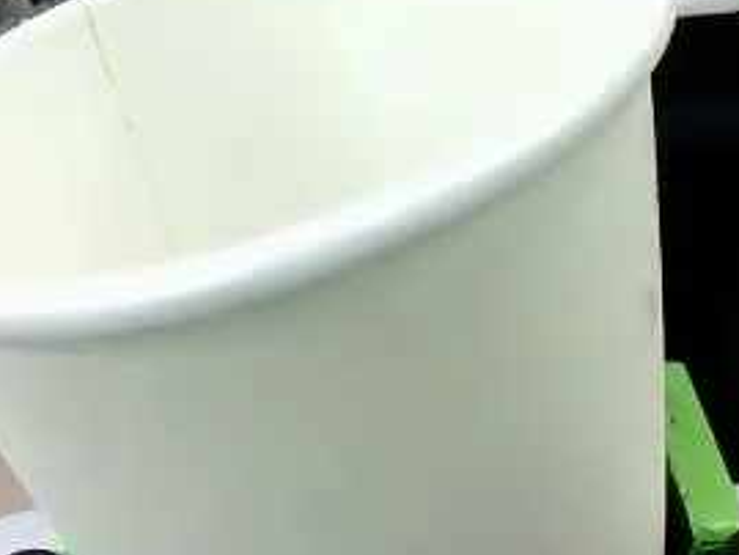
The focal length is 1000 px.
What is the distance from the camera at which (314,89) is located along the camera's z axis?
0.132 meters

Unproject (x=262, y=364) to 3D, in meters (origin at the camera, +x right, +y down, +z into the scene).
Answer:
(-0.007, 0.006, 0.068)

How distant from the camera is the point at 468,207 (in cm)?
6.5

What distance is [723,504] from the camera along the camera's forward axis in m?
0.111

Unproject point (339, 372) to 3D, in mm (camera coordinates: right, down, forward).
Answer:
(-2, 7, 70)

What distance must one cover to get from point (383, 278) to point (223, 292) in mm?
11

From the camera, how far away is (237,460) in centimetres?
7.5

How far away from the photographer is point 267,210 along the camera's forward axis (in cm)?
13.7

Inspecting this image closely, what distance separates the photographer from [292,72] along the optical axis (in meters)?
0.131

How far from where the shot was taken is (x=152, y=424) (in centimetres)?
7.3

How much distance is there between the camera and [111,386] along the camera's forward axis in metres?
0.070

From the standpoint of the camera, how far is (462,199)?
0.065 metres

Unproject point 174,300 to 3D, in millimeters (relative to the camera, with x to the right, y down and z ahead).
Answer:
(-13, 2, 64)
